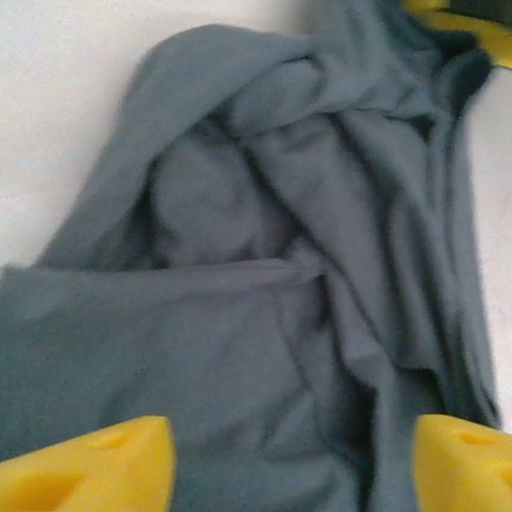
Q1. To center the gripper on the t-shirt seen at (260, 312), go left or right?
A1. For the t-shirt seen at (260, 312), it's left.

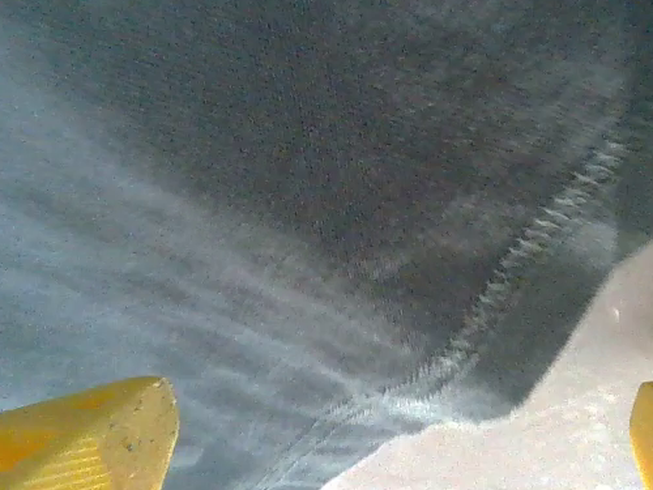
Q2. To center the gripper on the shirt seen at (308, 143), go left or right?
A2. For the shirt seen at (308, 143), it's left.

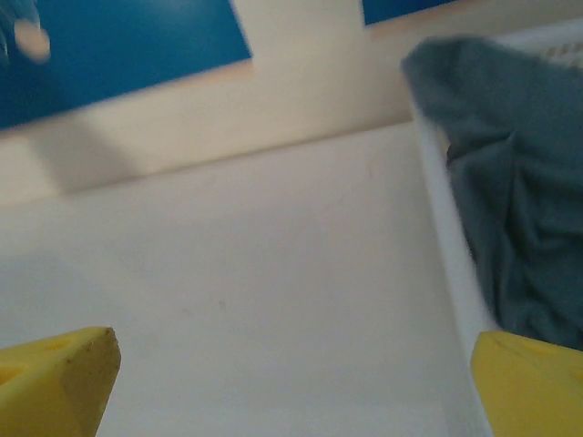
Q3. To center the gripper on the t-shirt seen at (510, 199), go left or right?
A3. For the t-shirt seen at (510, 199), it's right.

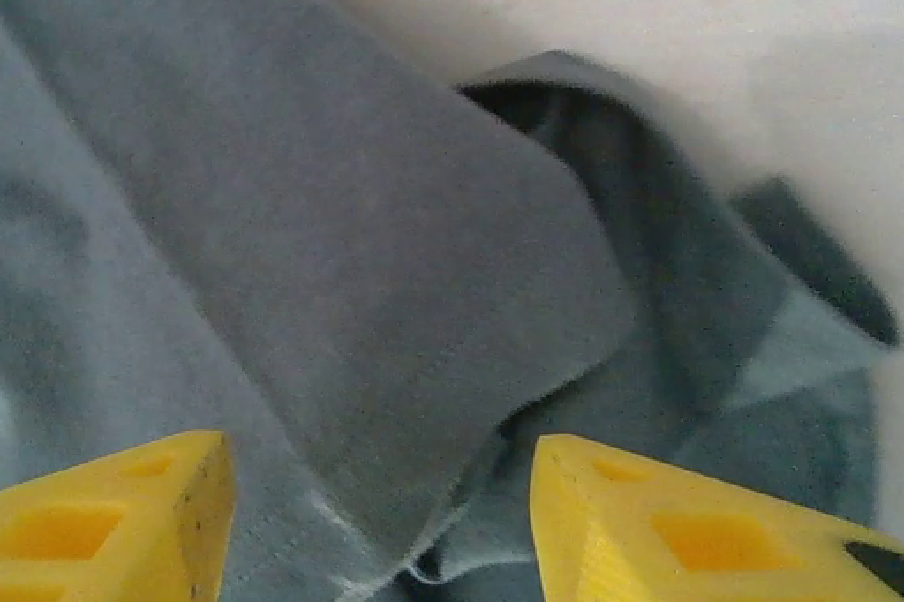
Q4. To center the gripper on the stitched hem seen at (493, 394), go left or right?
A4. For the stitched hem seen at (493, 394), it's right.

